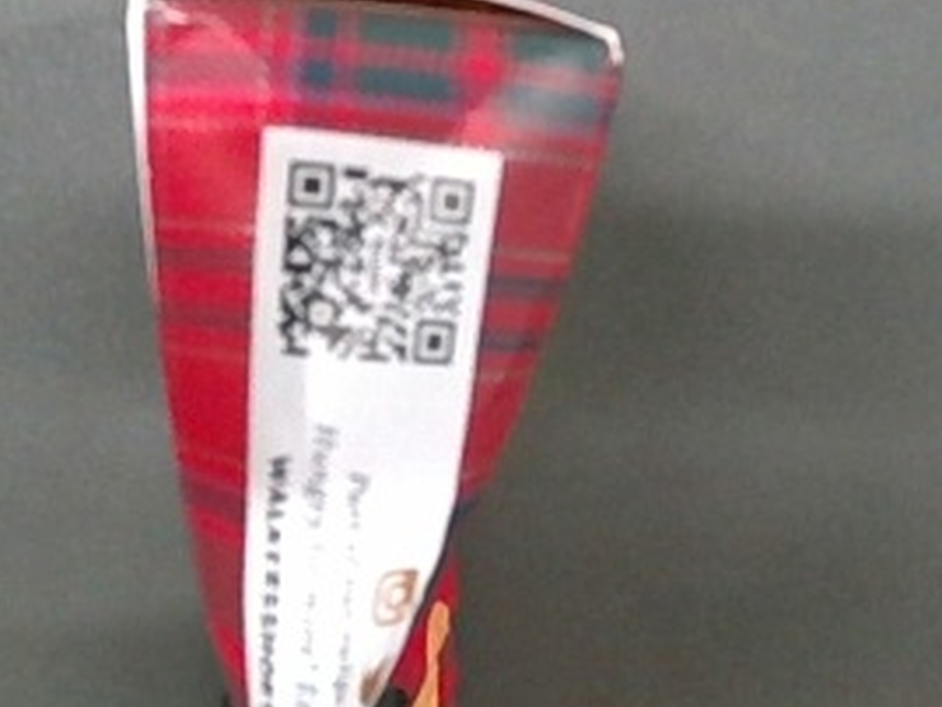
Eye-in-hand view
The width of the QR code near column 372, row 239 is 1.5 centimeters.
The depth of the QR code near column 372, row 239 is 11.1 centimeters.
